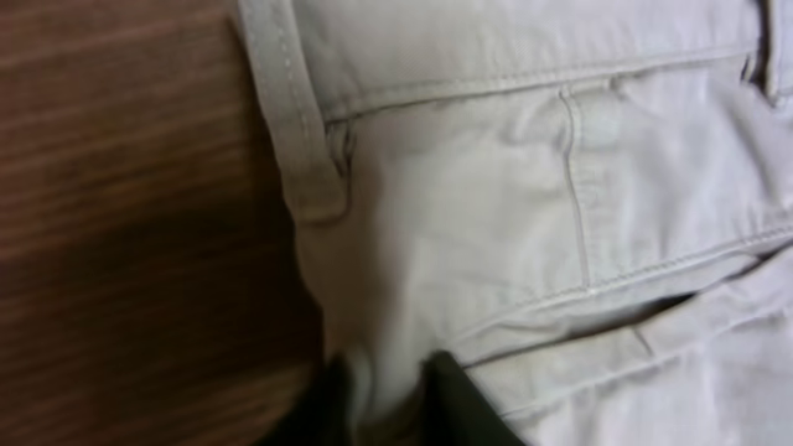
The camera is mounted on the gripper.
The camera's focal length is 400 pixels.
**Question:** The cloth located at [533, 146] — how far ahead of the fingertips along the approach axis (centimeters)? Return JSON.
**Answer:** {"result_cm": 3.7}

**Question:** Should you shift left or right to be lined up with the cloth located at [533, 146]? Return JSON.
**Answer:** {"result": "right"}

